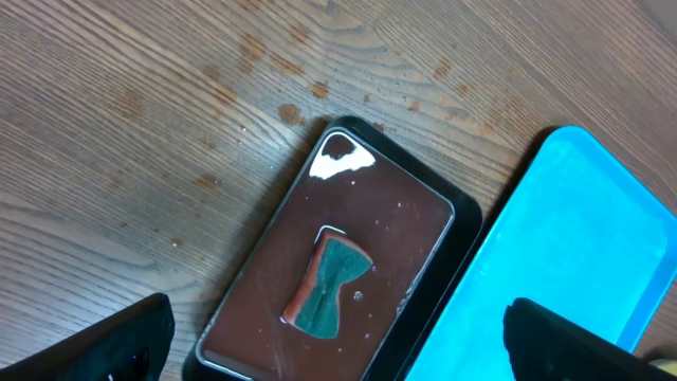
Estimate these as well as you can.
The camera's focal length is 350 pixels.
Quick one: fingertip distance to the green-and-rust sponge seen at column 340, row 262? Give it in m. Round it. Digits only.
0.23
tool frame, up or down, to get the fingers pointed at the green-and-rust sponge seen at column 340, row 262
down
